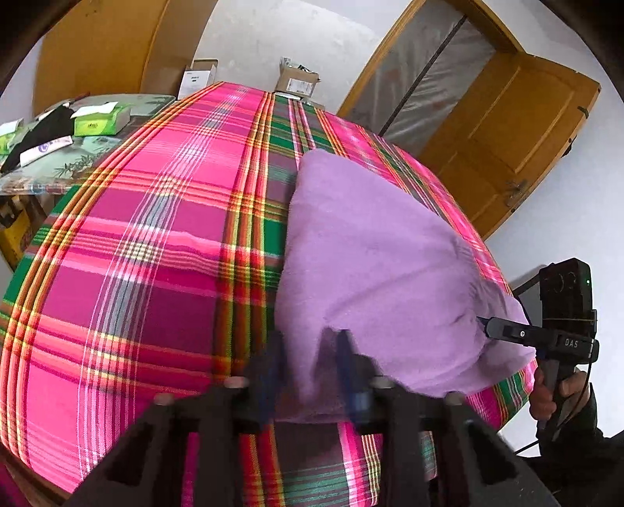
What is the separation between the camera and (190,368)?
0.101 m

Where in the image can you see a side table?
(81, 164)

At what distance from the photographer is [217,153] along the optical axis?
8.65 inches

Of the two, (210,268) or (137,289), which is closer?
(137,289)

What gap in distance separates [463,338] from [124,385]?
23.9 cm

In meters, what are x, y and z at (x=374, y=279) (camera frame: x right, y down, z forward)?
(0.045, 0.004, 0.162)

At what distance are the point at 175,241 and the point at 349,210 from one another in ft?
0.439

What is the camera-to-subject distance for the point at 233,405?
66mm

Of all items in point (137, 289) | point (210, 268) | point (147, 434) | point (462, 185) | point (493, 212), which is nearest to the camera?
point (147, 434)

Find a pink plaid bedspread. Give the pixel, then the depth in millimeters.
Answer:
(148, 249), 126 millimeters

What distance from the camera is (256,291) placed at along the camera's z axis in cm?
14.6

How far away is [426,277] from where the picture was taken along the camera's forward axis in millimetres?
191

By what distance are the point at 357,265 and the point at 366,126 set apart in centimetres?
176.5

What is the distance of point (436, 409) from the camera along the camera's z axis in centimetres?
6.5

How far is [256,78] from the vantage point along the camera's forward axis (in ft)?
3.254

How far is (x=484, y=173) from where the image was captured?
1.016m

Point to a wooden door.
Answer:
(503, 140)

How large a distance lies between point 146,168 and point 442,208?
21.40 inches

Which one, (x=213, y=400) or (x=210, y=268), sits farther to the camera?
(x=210, y=268)

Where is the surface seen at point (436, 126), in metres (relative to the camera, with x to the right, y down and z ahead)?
(1.013, -1.173, 1.442)
